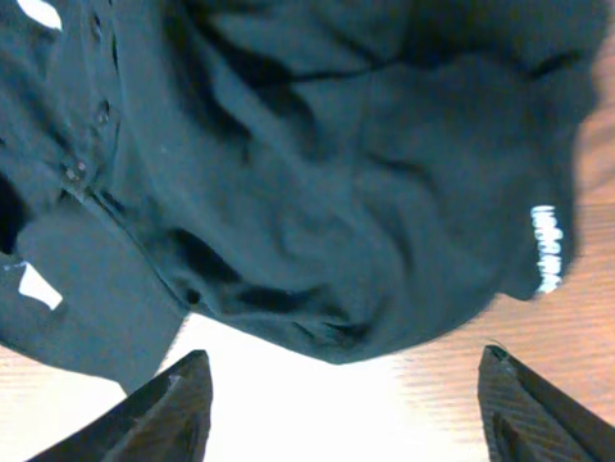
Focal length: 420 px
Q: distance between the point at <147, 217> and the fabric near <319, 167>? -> 104 mm
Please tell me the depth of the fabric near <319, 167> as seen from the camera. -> 208 mm
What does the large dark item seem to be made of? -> It seems to be made of soft, woven cloth.
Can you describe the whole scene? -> A crumpled dark blue-green piece of cloth, possibly a garment, fills most of the view, with seams on the left and some white marks on its right edge. It lies over a brown surface, and the area below it is very bright. Two dark gripper fingers show at the bottom edge.
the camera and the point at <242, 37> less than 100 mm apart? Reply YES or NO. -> NO
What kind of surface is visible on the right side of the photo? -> It is a brown surface that looks like wood.
